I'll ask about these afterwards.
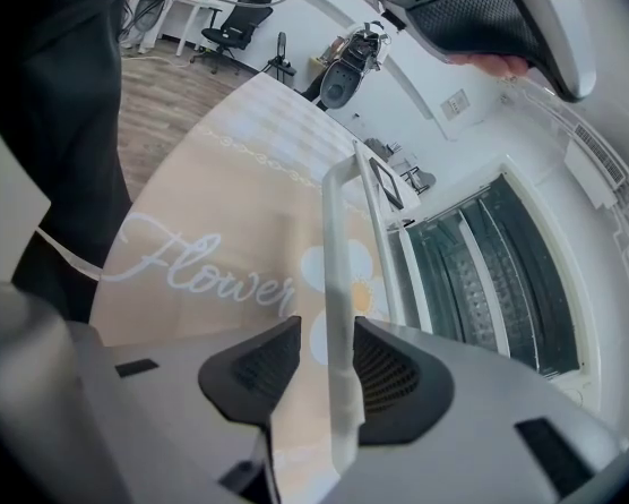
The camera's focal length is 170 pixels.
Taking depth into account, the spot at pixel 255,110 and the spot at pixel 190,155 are 173 millimeters apart.
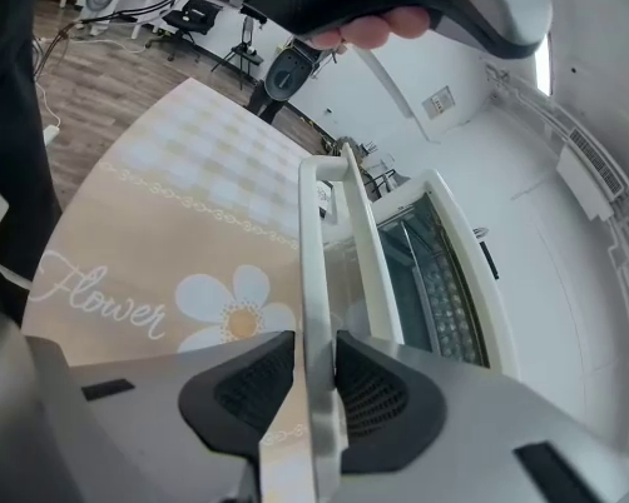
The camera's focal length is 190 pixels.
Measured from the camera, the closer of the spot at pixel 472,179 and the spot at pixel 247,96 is the spot at pixel 247,96.
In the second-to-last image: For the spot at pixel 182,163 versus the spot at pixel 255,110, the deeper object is the spot at pixel 255,110.
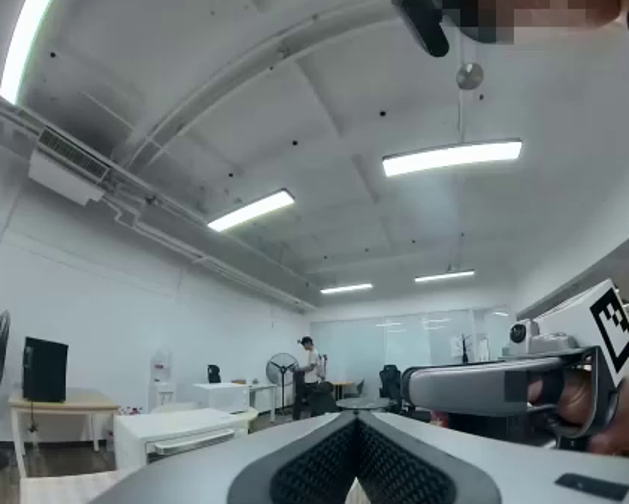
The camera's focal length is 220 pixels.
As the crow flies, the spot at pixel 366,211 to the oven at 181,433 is 3902 millimeters.
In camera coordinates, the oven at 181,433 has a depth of 506 millimeters.
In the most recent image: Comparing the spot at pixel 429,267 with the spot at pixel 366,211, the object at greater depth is the spot at pixel 429,267.
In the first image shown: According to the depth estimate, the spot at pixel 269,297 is 148 millimeters from the camera.
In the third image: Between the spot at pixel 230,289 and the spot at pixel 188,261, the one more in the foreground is the spot at pixel 188,261.
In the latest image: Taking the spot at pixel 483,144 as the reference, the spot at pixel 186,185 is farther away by 1827 millimeters.
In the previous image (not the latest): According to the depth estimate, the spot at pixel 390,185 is 3084 millimeters from the camera.
